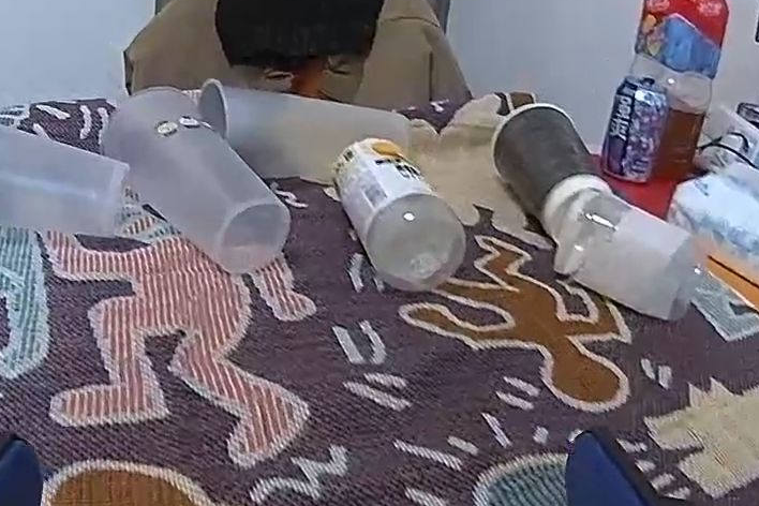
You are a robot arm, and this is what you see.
How wide must the gripper open to fit around the frosted cup seen at 183,165?
About 6.6 centimetres.
How far from the camera would you say the frosted cup seen at 183,165 is?
About 43.3 centimetres.
